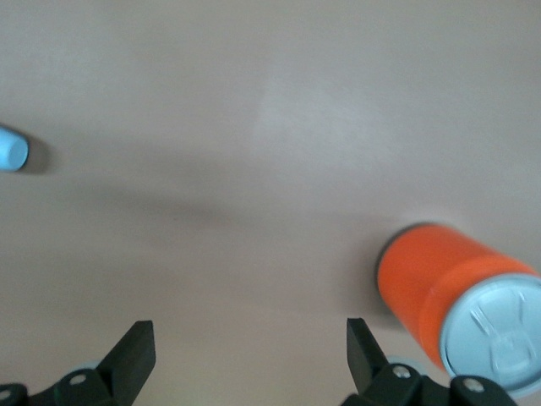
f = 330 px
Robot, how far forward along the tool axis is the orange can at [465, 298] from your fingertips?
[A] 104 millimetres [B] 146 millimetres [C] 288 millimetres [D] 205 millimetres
D
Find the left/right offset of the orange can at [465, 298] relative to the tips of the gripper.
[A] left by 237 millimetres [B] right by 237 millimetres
B
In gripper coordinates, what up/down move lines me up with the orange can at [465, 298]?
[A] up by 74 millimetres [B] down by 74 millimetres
B
